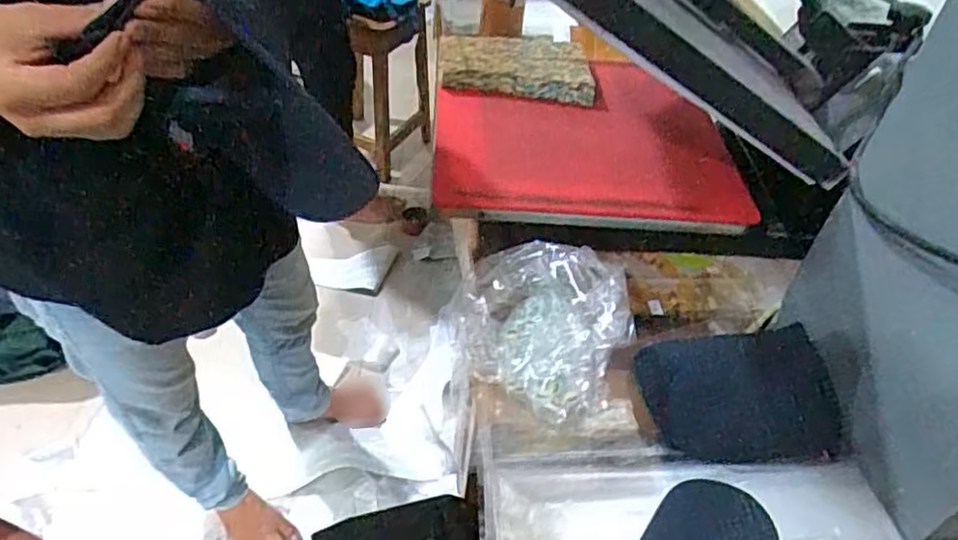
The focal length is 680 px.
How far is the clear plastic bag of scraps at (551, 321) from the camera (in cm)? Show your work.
Edge pixels: (555, 243), (555, 424)
Physical size ≈ 19.0 cm
Apparent size = 424 − 243 = 181 px
Depth = focal length × physical size ÷ apparent size = 680 × 19.0 ÷ 181 = 71.4 cm
